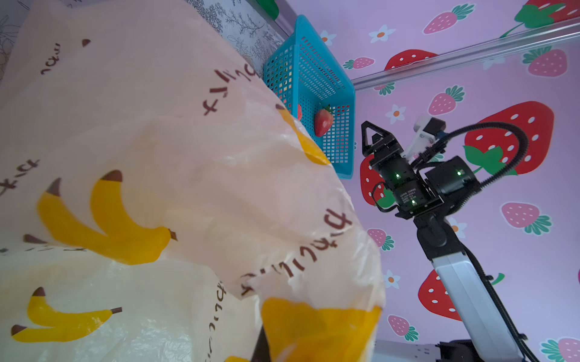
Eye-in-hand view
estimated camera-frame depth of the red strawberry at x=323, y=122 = 60.7 cm
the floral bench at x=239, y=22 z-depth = 37.5 cm
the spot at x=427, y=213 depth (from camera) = 38.1 cm
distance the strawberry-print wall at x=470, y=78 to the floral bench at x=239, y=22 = 68.2 cm
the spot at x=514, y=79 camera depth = 55.2 cm
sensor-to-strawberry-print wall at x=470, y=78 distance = 60.2 cm
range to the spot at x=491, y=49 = 56.1 cm
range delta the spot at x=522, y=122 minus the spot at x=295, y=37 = 19.3 cm
